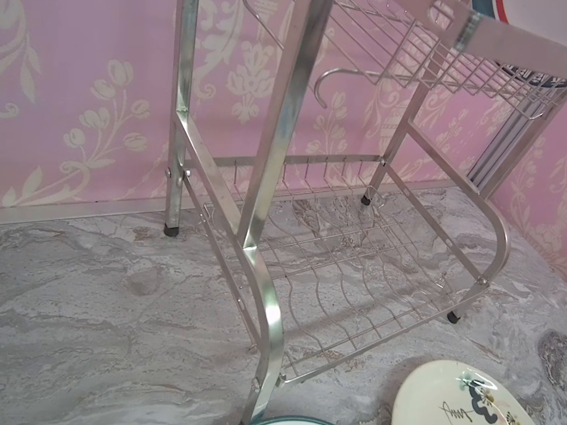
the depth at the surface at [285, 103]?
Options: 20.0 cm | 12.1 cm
20.0 cm

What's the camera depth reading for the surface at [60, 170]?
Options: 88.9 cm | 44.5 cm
44.5 cm

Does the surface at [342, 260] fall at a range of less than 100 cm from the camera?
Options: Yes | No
Yes

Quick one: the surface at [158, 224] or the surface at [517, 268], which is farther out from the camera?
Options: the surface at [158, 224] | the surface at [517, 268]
the surface at [517, 268]

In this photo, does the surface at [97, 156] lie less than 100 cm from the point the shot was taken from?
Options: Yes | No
Yes

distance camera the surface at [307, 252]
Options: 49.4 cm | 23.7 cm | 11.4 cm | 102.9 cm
49.4 cm

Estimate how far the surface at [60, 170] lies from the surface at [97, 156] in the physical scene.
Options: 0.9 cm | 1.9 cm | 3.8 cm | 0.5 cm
3.8 cm

